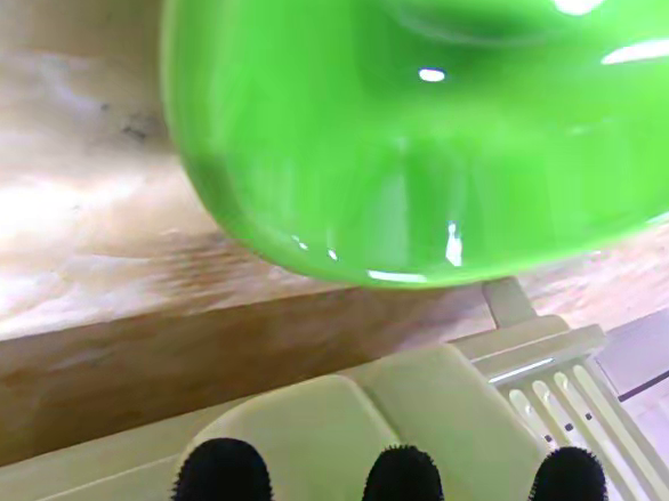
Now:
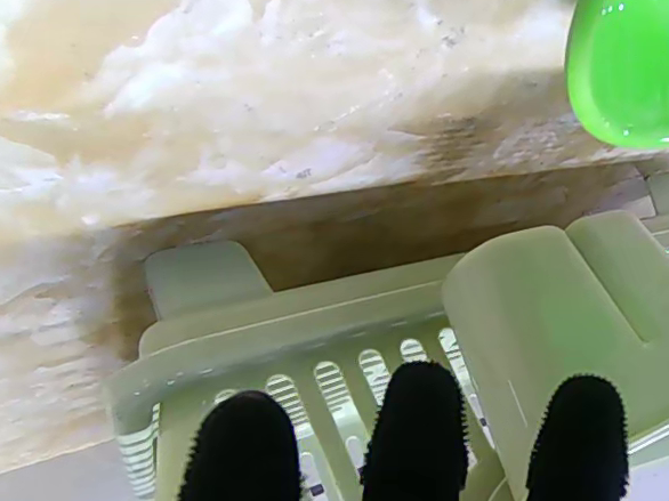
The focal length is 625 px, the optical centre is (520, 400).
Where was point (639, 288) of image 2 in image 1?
[463, 446]
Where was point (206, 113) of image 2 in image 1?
out of view
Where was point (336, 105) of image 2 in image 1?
out of view
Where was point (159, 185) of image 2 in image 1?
out of view
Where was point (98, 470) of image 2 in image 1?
out of view
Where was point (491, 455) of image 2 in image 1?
out of view
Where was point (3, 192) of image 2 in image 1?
out of view
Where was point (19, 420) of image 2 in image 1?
out of view
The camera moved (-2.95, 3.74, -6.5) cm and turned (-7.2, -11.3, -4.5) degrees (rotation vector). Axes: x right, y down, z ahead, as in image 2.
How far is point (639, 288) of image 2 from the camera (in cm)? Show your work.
Match in image 1: (463, 446)
Lens distortion: small
Without the rotation = (463, 446) rotated by (7.2, 11.3, 4.5) degrees = (586, 367)
Disparity in y = 367 - 288 = 79 px
Pixels from centre = 367 - 400 = -33 px
Depth = (focal length × move down - pixels from centre × move ahead) / disparity = (625 × 3.74 - (-33) × (-6.5)) / 79 = (2337.5 - 214.5) / 79 = 2123 / 79 = 26.9 cm
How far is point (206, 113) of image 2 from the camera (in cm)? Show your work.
Match in image 1: out of view, so can't triangulate
Depth ≈ 19.9 cm
